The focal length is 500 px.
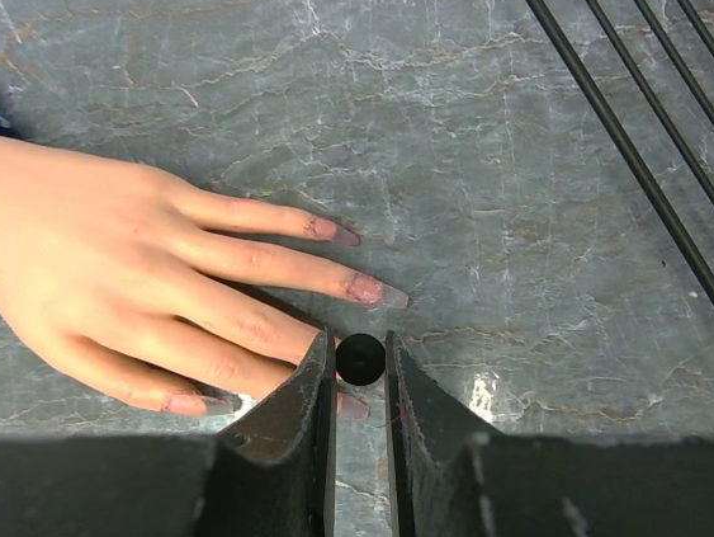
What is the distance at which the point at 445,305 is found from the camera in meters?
0.196

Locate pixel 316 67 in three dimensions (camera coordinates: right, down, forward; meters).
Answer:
(-0.018, -0.087, 0.217)

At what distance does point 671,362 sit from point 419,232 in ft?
0.353

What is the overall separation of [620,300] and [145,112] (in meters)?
0.216

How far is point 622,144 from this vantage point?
0.172 m

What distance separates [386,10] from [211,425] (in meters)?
0.191

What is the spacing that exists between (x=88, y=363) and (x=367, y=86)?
157 mm

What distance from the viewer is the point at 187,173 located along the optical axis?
21.8cm

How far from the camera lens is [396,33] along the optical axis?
8.44 inches

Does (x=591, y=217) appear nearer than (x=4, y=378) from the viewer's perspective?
Yes

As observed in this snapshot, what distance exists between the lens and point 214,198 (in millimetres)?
191

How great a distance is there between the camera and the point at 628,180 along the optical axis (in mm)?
193

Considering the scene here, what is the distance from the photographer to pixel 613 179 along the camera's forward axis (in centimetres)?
19.4

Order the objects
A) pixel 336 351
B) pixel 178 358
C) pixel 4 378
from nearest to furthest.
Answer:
1. pixel 336 351
2. pixel 178 358
3. pixel 4 378

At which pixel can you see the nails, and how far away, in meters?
(362,288), 0.191 meters

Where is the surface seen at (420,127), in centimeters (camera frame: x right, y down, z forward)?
(2.7, -5.9, 20.7)

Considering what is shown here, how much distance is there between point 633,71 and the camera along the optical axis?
0.574 ft

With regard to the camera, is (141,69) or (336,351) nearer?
(336,351)
